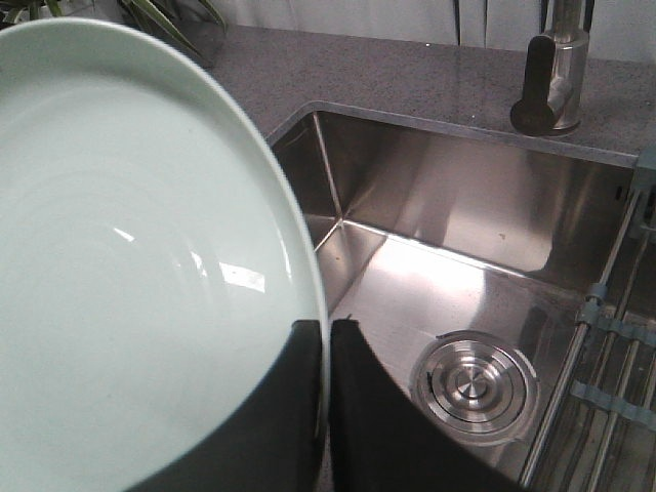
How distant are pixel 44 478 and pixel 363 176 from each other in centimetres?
58.6

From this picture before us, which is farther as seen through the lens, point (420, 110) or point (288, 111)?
point (288, 111)

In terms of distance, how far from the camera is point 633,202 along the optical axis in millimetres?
464

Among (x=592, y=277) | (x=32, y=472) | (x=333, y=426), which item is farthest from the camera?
(x=592, y=277)

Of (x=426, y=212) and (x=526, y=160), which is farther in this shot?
(x=426, y=212)

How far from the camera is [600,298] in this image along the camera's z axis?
37.5cm

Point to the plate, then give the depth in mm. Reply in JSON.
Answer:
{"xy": [133, 267], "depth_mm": 150}

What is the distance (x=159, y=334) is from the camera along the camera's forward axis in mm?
147

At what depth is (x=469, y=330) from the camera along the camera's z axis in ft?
2.000

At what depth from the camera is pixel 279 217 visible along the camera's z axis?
14.1 centimetres

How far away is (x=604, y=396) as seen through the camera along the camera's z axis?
37.1cm

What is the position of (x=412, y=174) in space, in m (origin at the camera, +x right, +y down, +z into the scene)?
(0.106, -0.068, 0.640)

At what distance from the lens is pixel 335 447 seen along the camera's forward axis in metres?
0.091

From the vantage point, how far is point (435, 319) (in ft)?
2.067

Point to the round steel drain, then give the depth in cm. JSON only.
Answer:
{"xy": [474, 384], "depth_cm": 56.4}

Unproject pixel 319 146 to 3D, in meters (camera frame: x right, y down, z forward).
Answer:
(-0.013, -0.113, 0.695)

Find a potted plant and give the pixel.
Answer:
(165,15)

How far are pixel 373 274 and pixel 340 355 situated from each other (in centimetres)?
60.7

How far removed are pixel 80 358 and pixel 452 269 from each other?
1.897ft

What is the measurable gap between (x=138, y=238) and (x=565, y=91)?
439 mm
